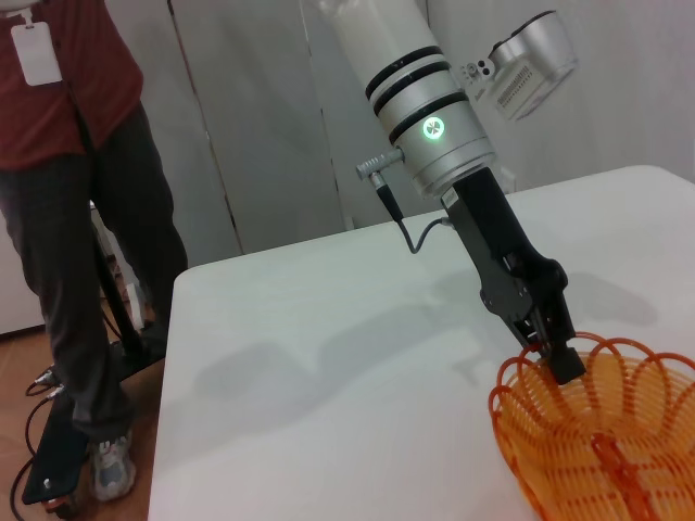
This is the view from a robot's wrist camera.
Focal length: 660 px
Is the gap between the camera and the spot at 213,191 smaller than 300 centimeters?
Yep

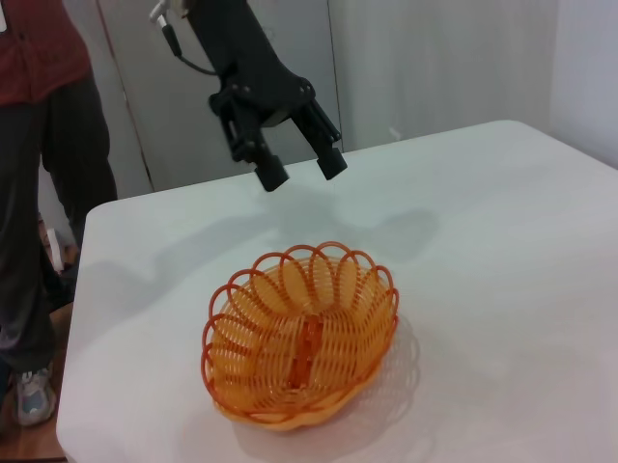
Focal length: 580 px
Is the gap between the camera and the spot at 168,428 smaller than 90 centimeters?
Yep

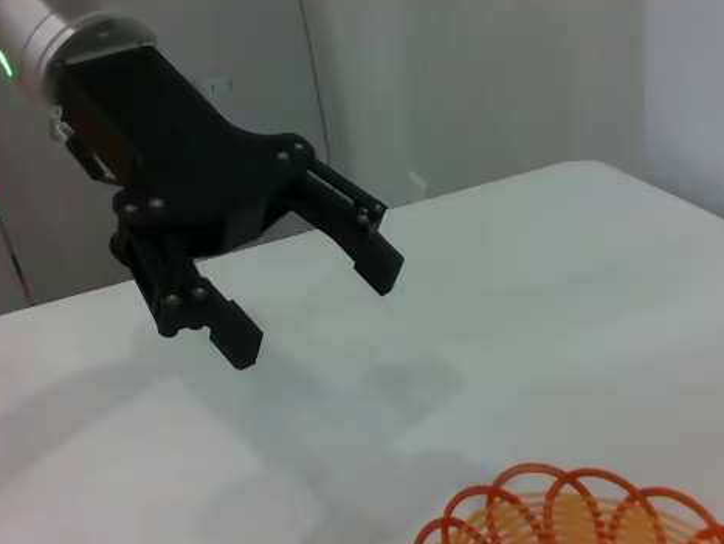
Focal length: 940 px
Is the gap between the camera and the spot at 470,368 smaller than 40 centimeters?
Nope

